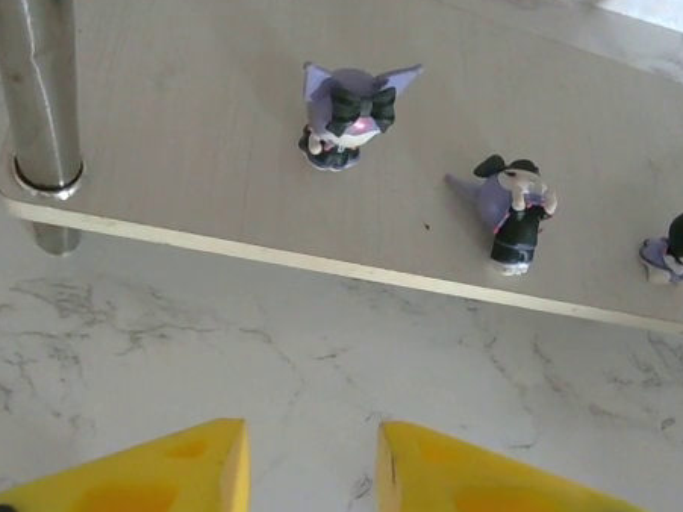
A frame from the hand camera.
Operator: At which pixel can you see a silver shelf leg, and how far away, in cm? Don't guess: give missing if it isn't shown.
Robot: <40, 58>, 18.0 cm
